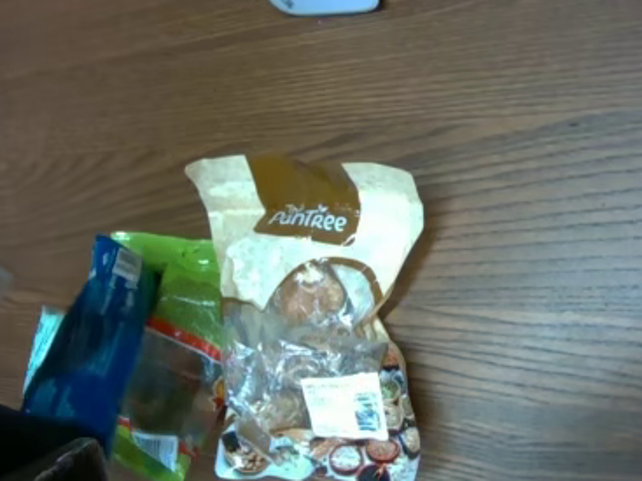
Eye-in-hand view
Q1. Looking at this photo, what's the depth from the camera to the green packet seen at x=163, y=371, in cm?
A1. 39.4

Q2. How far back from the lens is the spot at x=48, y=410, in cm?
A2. 30.0

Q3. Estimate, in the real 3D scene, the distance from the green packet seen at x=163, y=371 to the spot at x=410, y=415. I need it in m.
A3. 0.174

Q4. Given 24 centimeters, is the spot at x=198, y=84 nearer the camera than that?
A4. no

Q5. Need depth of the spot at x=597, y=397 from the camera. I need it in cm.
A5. 30.1

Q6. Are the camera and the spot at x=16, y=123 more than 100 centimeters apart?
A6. no

